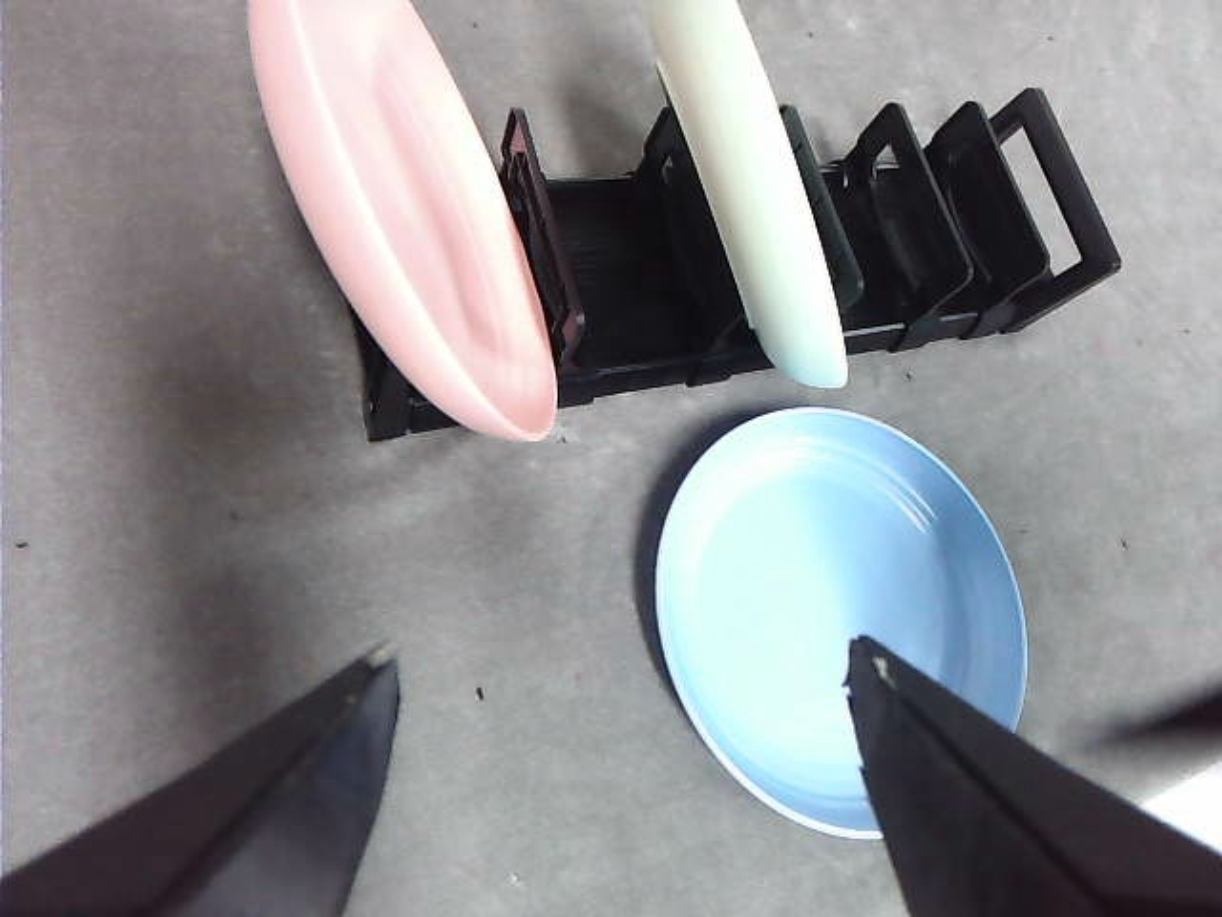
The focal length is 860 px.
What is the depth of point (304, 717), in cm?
9.9
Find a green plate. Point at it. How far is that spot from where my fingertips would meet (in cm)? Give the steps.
Where the fingertips would meet: pixel (632, 668), depth ≈ 12.3 cm
Green plate: pixel (745, 172), depth ≈ 29.1 cm
Ahead = object depth − fingertip depth = 29.1 − 12.3 = 16.8 cm
Right of the fingertips ≈ 3.9 cm
Down from the fingertips ≈ -12.6 cm
Distance = √(ahead² + right² + down²) = √(16.8² + 3.9² + (-12.6)²) = 21.4 cm
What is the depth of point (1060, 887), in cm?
7.1
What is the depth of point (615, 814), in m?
0.363
